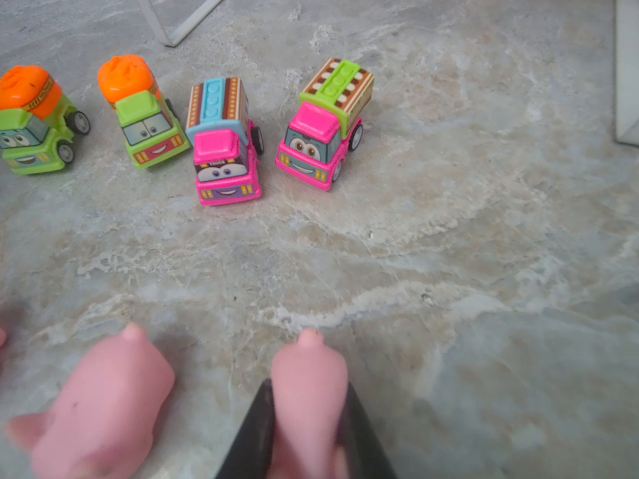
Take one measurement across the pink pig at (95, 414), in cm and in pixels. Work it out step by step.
Physical size ≈ 3.4 cm
Opposite edges: (67, 382), (140, 465)
Size in pixels = sqrt((140 - 67)^2 + (465 - 382)^2) = 111 px
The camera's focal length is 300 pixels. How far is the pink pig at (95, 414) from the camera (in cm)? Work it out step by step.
Distance from the camera = focal length * physical size / size in pixels = 300 * 3.4 / 111 = 9.2 cm
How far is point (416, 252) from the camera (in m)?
0.125
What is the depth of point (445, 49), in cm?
18.7
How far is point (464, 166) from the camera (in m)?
0.144
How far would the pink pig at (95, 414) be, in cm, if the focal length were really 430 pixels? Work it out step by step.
Distance from the camera = focal length * physical size / size in pixels = 430 * 3.4 / 111 = 13.2 cm
